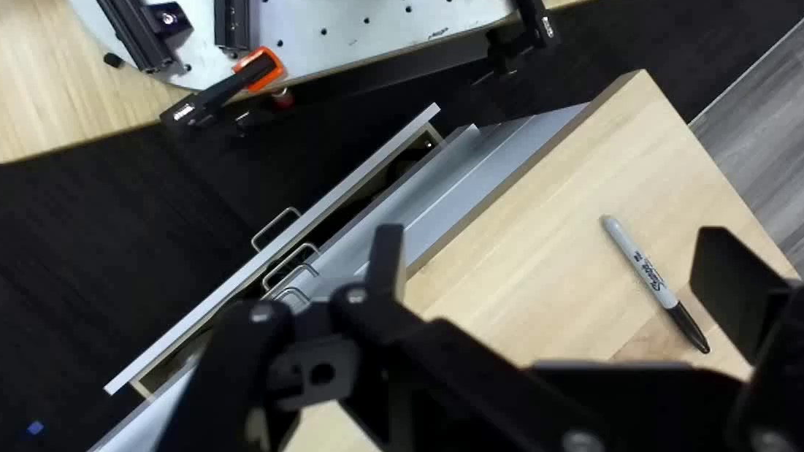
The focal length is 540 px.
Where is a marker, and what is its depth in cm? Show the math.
Position in the image: (637, 258)
Endpoints: (605, 216), (708, 353)
Size in pixels = √((708 - 605)² + (353 - 216)²) = 171 px
Physical size ≈ 13.9 cm
Distance from the camera = focal length · physical size / size in pixels = 540 · 13.9 / 171 = 43.9 cm
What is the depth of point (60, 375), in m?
1.15
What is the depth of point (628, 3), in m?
1.30
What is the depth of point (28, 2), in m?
0.38
